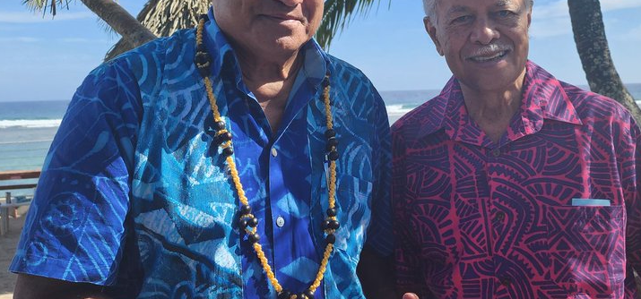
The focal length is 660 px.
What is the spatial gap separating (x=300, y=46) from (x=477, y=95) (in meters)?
0.69

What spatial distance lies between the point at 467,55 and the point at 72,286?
1.33 metres

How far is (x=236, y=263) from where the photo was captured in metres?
1.63

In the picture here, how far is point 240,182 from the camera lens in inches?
65.9

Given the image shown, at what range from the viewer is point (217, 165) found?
1647 millimetres

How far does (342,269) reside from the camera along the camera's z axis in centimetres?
182

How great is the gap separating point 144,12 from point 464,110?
420 inches

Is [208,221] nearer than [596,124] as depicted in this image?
Yes

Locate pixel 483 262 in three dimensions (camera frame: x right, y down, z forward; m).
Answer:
(0.50, 0.35, 2.03)

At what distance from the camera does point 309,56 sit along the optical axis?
6.42 ft

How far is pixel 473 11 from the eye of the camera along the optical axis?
2081 millimetres

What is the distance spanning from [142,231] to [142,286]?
0.14m

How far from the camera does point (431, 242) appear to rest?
2.12 m

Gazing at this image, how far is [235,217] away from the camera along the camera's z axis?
164 centimetres

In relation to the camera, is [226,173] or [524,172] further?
[524,172]

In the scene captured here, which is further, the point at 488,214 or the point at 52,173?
the point at 488,214

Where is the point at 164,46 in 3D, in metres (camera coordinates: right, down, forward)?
(-0.40, -0.27, 1.77)

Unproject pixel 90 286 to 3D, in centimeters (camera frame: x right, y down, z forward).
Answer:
(-50, 30, 152)

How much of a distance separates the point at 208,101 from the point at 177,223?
12.6 inches

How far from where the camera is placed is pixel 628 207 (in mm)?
2052

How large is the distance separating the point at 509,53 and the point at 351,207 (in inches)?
29.4
